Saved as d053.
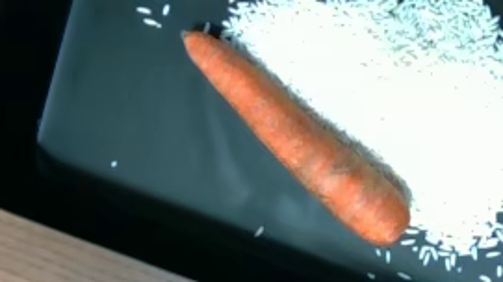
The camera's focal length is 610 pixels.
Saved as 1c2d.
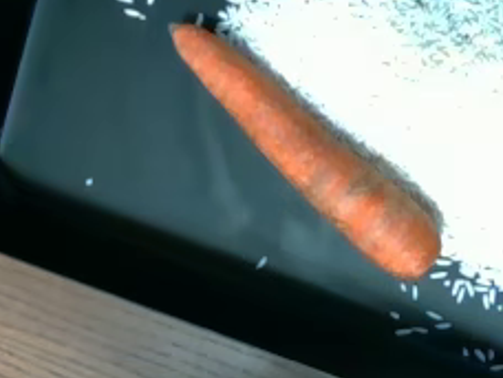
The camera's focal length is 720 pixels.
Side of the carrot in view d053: right.
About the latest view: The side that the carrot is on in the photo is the right.
